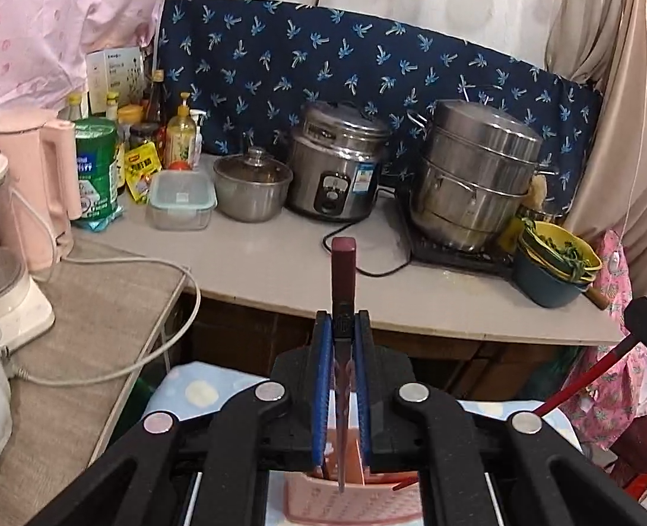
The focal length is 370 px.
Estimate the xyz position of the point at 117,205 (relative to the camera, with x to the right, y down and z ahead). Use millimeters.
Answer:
(-452, -115, 698)

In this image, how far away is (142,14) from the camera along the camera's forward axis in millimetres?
738

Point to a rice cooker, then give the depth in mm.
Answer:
(338, 163), 798 mm

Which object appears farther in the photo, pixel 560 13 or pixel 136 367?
pixel 560 13

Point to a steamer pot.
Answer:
(477, 176)

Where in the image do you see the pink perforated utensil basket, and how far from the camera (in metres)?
(352, 502), 0.303 metres

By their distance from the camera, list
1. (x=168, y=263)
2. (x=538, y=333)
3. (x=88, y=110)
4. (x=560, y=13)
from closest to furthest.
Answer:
(x=168, y=263) < (x=538, y=333) < (x=88, y=110) < (x=560, y=13)

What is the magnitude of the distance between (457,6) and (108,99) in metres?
1.044

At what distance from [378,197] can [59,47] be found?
97.1 centimetres

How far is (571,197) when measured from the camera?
0.979 meters

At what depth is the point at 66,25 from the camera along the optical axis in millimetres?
498

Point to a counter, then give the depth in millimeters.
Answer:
(282, 256), 743 millimeters

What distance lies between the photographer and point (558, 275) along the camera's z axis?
0.698 m

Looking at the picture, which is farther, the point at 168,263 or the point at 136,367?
the point at 168,263

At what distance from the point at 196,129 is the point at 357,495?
0.914m

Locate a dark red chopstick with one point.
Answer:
[342, 280]

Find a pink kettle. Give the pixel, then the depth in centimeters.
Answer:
(39, 179), 42.0 centimeters

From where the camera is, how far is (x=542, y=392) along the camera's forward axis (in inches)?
38.14

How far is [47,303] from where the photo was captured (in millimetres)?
407

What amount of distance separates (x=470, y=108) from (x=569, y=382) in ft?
2.767

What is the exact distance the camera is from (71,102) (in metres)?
0.627

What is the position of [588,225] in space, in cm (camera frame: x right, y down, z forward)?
(89.8, -10.4, 99.8)

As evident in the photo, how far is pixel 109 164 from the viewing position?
2.020 feet
